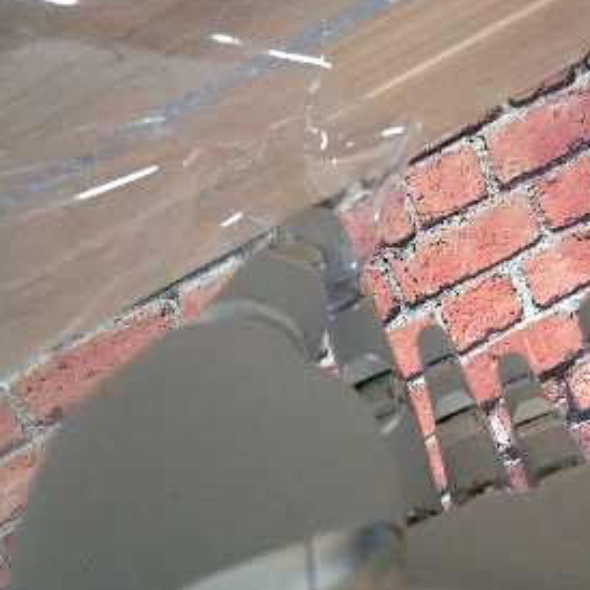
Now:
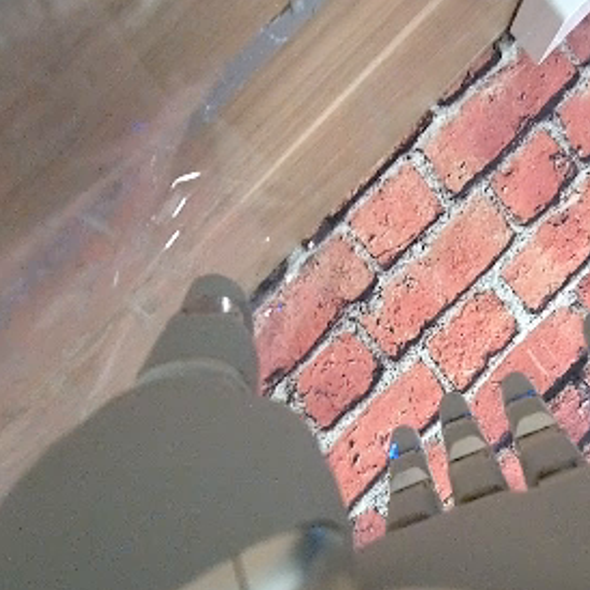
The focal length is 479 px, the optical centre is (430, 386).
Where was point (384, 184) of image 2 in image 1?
[444, 155]
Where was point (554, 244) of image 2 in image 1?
[573, 255]
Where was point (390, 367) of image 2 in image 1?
[405, 311]
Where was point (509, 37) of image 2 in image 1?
[585, 66]
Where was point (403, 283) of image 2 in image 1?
[436, 244]
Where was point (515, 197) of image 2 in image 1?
[552, 204]
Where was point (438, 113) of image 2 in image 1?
[506, 110]
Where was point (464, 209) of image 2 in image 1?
[505, 200]
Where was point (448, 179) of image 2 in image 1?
[499, 170]
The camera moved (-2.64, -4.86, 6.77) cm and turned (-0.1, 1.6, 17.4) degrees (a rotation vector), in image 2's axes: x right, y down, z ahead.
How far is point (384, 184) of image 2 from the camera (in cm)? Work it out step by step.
Match in image 1: (444, 155)
Lens distortion: small, but non-square pixels can throw off triangulation
Depth ≈ 47.7 cm
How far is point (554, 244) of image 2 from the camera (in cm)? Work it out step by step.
Match in image 1: (573, 255)
Lens distortion: small, but non-square pixels can throw off triangulation
Depth ≈ 51.0 cm
